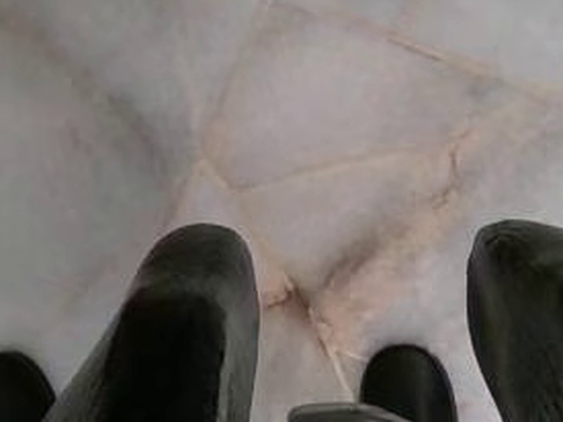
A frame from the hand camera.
(1) What's the range from the camera to the spot at 46,62?
a) 732 millimetres
b) 471 millimetres
Solution: a) 732 millimetres
(2) How far away does the spot at 328,293 sit from the point where this was shot?
a) 451 millimetres
b) 656 millimetres
Solution: b) 656 millimetres
(3) What distance is the spot at 1,318 from the camera at?
a) 344 millimetres
b) 711 millimetres
Solution: b) 711 millimetres
(4) Tell me the distance from the viewpoint to the spot at 166,62.
a) 709 millimetres
b) 1289 millimetres
Solution: a) 709 millimetres
(5) does the camera sit more than 2000 millimetres from the spot at 107,60
a) No
b) Yes
Solution: a) No
(6) Compute the depth of the spot at 242,31 in camera coordinates.
a) 698 millimetres
b) 1471 millimetres
c) 331 millimetres
Solution: a) 698 millimetres
(7) what is distance of the spot at 326,289 to the camera
a) 1307 millimetres
b) 2602 millimetres
c) 656 millimetres
Solution: c) 656 millimetres
